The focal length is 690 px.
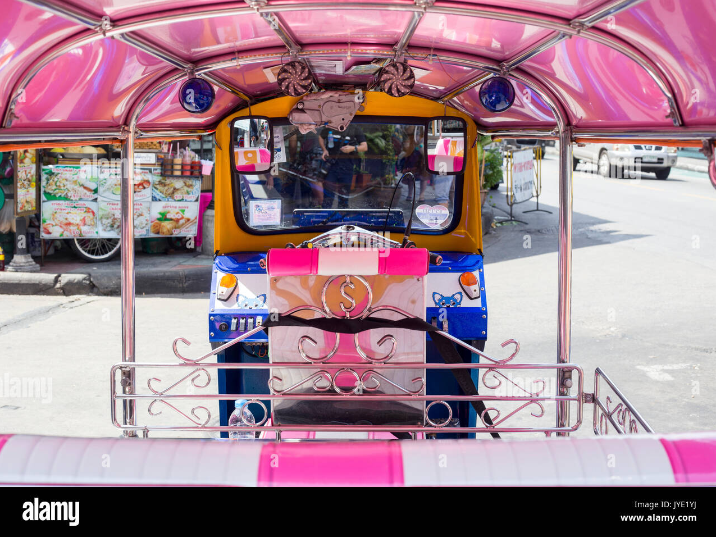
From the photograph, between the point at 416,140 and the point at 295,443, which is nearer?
the point at 295,443

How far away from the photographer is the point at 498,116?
4.36 m

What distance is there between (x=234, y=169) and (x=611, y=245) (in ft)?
30.2

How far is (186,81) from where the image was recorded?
143 inches

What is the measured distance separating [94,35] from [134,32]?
0.19 meters

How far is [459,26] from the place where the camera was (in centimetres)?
271

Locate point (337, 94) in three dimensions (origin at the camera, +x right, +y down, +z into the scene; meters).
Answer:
(-0.12, -0.98, 3.86)

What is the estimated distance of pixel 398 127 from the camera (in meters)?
4.53

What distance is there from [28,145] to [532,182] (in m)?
14.7

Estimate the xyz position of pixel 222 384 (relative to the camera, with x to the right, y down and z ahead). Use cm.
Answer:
(-80, 68, 403)

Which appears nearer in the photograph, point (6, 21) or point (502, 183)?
point (6, 21)

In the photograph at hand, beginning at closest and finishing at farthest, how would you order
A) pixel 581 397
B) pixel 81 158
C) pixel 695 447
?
pixel 695 447 < pixel 581 397 < pixel 81 158

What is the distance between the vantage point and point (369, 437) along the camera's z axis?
3324 mm

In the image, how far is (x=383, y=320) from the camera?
112 inches

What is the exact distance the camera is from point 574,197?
1747 centimetres

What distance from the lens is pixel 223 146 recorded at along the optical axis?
15.1ft

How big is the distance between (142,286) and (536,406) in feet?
20.1

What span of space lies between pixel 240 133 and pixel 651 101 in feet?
8.47

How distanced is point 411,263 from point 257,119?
200cm

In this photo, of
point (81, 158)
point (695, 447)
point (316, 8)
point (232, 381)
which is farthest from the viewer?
point (81, 158)

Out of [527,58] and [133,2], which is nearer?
[133,2]

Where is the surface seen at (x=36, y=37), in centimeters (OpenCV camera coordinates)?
(-117, -84, 249)

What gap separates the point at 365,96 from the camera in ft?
13.5
